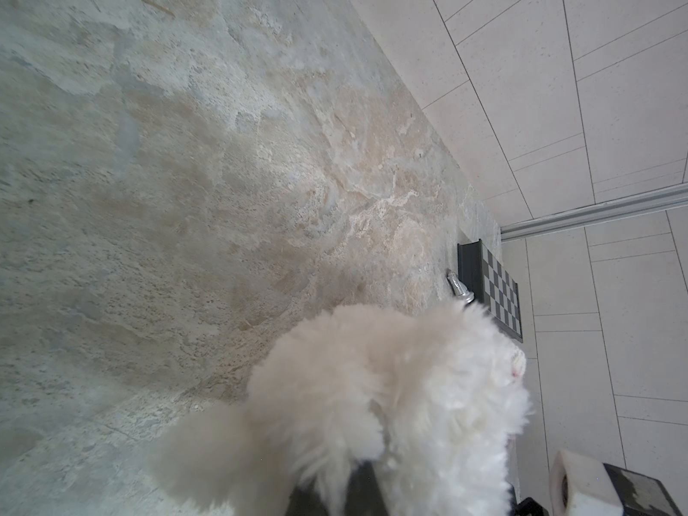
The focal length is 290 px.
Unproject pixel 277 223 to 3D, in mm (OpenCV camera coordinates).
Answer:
(-53, -24, 225)

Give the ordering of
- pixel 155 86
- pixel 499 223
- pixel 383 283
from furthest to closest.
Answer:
pixel 499 223, pixel 383 283, pixel 155 86

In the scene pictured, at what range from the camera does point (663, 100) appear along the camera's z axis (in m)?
0.479

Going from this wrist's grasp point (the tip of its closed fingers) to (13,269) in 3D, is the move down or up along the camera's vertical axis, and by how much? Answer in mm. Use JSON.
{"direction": "up", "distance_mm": 52}

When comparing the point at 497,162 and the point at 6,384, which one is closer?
the point at 6,384

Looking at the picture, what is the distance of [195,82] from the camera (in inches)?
7.68

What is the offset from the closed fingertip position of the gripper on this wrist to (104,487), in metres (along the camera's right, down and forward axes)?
(-0.106, 0.043, 0.032)

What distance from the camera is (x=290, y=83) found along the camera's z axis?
0.870 ft

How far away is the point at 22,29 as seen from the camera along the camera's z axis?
134mm

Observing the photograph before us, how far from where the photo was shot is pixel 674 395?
1.767ft

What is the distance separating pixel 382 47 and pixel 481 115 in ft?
0.695

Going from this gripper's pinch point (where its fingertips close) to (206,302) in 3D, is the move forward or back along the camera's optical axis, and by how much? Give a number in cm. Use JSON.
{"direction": "forward", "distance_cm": 8.2}

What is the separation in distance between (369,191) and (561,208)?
25.02 inches

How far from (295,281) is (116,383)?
0.410 feet

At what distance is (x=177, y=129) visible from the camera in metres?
0.180

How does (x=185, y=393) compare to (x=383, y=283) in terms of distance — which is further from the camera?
(x=383, y=283)

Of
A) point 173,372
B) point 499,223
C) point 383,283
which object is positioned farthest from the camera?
point 499,223

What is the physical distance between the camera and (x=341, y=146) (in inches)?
12.07

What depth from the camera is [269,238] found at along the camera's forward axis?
0.714 ft

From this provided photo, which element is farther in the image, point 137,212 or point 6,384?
point 137,212

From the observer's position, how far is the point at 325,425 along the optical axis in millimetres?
73

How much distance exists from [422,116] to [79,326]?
50.9 centimetres

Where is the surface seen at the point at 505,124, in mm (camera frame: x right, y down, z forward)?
(291, -224, 546)

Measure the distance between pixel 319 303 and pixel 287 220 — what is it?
70mm

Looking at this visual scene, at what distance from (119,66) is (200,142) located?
51 mm

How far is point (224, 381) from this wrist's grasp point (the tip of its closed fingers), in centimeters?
10.9

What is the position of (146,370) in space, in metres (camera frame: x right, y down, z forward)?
(-0.103, 0.055, 0.144)
